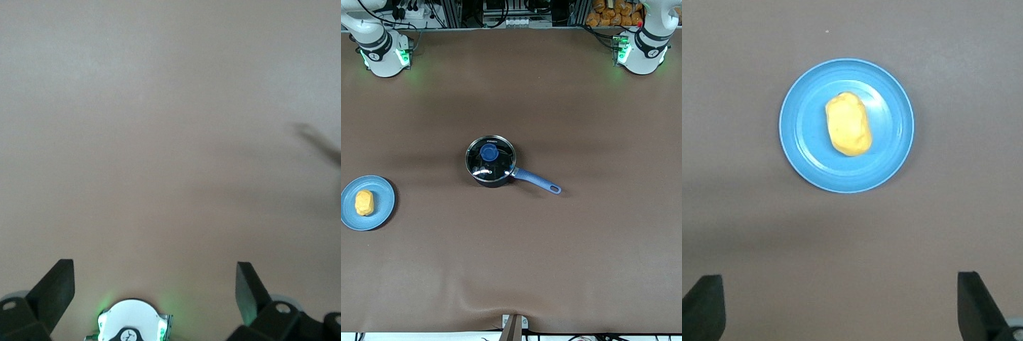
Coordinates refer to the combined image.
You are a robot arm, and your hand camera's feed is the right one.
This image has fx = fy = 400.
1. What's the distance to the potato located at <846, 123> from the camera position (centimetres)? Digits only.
55.6
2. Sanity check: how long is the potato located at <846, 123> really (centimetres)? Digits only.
9.2
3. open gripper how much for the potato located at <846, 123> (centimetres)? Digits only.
5.8
